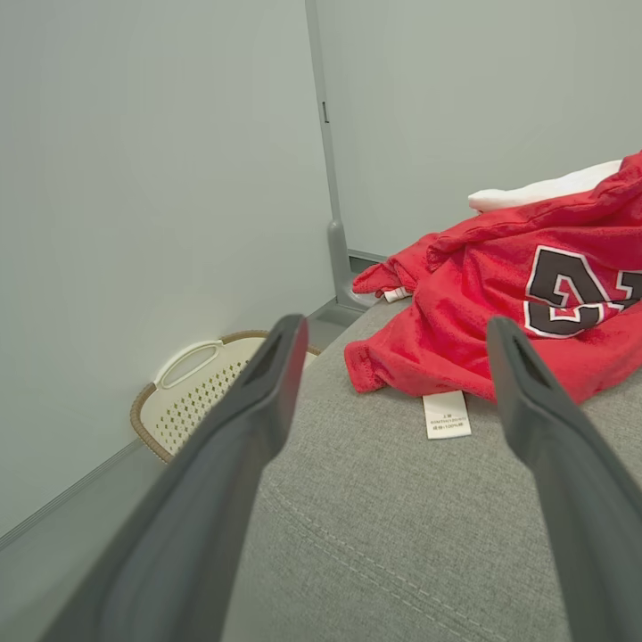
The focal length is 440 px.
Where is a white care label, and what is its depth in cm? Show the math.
Pixel: (444, 407)
Edge pixels: (443, 393), (449, 436)
Size in pixels = √((449 - 443)² + (436 - 393)²) = 43 px
True size ≈ 2.8 cm
Depth = focal length · true size / size in pixels = 440 · 2.8 / 43 = 28.7 cm
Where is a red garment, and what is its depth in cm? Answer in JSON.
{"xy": [563, 261], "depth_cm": 28.7}
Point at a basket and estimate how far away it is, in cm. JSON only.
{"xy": [175, 402], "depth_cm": 62.8}
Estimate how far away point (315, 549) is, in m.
0.226
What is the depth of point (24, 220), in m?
0.442
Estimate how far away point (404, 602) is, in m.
0.204
